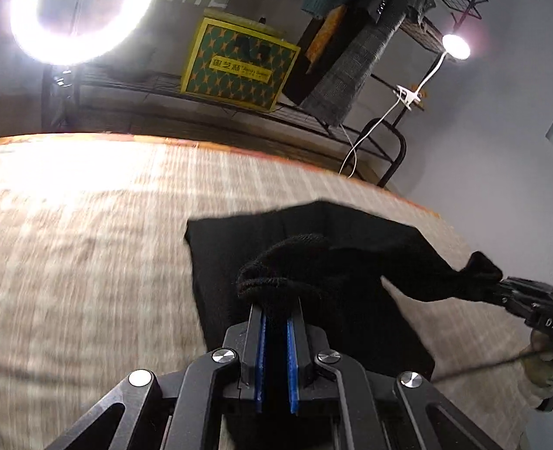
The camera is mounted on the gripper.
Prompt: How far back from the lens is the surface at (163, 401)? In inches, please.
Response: Approximately 2.4 in

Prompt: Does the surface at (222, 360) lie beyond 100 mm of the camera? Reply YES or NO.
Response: NO

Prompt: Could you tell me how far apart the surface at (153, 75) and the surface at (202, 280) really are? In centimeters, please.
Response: Approximately 91.7 cm

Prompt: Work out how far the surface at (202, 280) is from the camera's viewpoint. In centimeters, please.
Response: Approximately 22.1 cm

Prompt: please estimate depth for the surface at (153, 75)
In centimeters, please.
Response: Approximately 80.3 cm

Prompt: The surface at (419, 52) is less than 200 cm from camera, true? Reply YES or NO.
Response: YES

